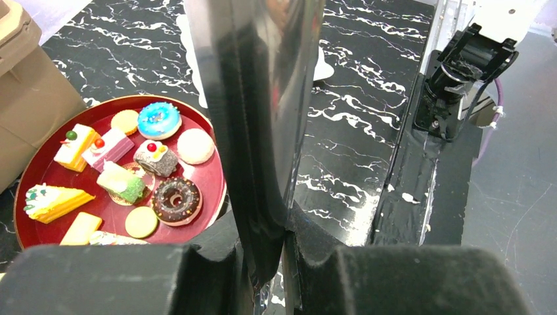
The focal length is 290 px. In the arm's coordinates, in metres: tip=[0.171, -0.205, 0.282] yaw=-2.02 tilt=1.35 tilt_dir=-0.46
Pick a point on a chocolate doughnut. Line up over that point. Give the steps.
Chocolate doughnut: pixel (176, 200)
Going straight down, the gripper lands at: (263, 262)
Error right in the image ≈ -0.125 m
Error up in the image ≈ 0.080 m
Image right, in the arm's axes = (cos(yaw), sin(yaw)) = (cos(-2.02), sin(-2.02)) = (-0.434, -0.901)
Image up, in the arm's axes = (-sin(yaw), cos(yaw)) = (0.901, -0.434)
Move = error right × image right + error up × image up = -0.125 × (-0.434, -0.901) + 0.080 × (0.901, -0.434) = (0.126, 0.078) m
New position = tip + move = (0.171, -0.205) + (0.126, 0.078) = (0.297, -0.127) m
Distance to move = √(0.126² + 0.078²) = 0.148 m
Lined up to begin with (within 0.02 m)? 0.148 ≥ 0.02, so no
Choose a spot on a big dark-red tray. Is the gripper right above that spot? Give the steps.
Big dark-red tray: pixel (207, 180)
Going straight down, the gripper lands at: (263, 262)
Error right in the image ≈ -0.089 m
Error up in the image ≈ 0.119 m
Image right, in the arm's axes = (cos(yaw), sin(yaw)) = (cos(-2.02), sin(-2.02)) = (-0.434, -0.901)
Image up, in the arm's axes = (-sin(yaw), cos(yaw)) = (0.901, -0.434)
Move = error right × image right + error up × image up = -0.089 × (-0.434, -0.901) + 0.119 × (0.901, -0.434) = (0.146, 0.029) m
New position = tip + move = (0.171, -0.205) + (0.146, 0.029) = (0.317, -0.176) m
Distance to move = √(0.146² + 0.029²) = 0.149 m
Lined up (within 0.02 m)? 0.149 ≥ 0.02, so no
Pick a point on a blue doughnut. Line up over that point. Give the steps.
Blue doughnut: pixel (159, 119)
Going straight down, the gripper lands at: (263, 262)
Error right in the image ≈ -0.170 m
Error up in the image ≈ 0.211 m
Image right, in the arm's axes = (cos(yaw), sin(yaw)) = (cos(-2.02), sin(-2.02)) = (-0.434, -0.901)
Image up, in the arm's axes = (-sin(yaw), cos(yaw)) = (0.901, -0.434)
Move = error right × image right + error up × image up = -0.170 × (-0.434, -0.901) + 0.211 × (0.901, -0.434) = (0.264, 0.062) m
New position = tip + move = (0.171, -0.205) + (0.264, 0.062) = (0.435, -0.143) m
Distance to move = √(0.264² + 0.062²) = 0.271 m
Lined up to begin with (within 0.02 m)? 0.271 ≥ 0.02, so no
